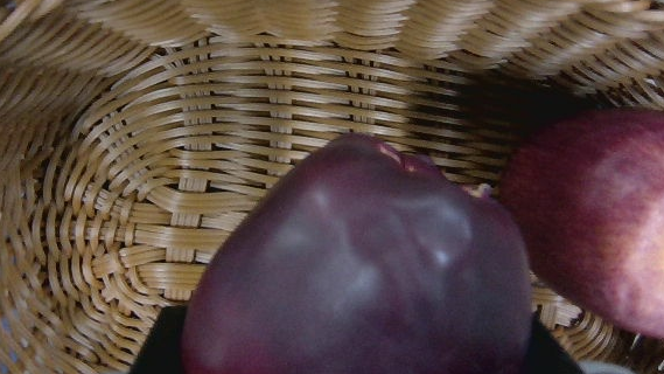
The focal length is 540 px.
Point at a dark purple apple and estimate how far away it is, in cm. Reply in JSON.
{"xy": [372, 283], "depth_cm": 11.5}
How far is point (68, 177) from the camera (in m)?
0.205
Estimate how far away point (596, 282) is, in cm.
16.7
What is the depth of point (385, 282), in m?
0.115
